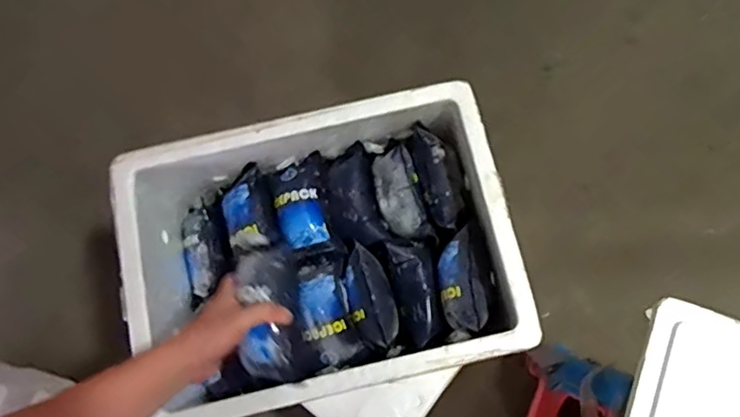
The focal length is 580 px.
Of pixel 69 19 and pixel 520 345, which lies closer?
pixel 520 345

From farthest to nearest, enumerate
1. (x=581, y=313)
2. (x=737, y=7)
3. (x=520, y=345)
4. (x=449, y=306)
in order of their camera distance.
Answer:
(x=737, y=7) → (x=581, y=313) → (x=449, y=306) → (x=520, y=345)

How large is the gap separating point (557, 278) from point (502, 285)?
2.248ft

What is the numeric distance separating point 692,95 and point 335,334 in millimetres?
1167

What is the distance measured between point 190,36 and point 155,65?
0.15 metres

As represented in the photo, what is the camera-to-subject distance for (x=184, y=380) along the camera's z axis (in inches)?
22.37

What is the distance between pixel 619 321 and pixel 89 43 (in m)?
1.69

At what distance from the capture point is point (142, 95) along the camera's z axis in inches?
75.63

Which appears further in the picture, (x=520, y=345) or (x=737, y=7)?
(x=737, y=7)

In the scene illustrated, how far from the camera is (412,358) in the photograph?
70.6cm

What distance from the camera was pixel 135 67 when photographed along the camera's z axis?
74.33 inches

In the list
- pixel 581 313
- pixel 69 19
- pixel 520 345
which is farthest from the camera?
pixel 69 19

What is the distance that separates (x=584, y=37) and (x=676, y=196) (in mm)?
481

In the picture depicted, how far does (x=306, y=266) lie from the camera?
33.63 inches

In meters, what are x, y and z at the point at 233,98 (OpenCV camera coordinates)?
(-0.441, -0.354, 1.887)

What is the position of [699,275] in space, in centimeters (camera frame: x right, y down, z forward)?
(78.0, 15.9, 135.4)

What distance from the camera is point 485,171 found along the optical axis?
76.8 centimetres

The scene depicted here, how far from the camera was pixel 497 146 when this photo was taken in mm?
1536

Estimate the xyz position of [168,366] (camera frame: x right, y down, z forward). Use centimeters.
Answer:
(-19.1, 14.9, 55.3)

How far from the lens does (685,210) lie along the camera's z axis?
1399mm

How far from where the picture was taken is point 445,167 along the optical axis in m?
0.84

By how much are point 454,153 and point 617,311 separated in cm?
72.1

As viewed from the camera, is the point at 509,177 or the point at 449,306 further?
the point at 509,177
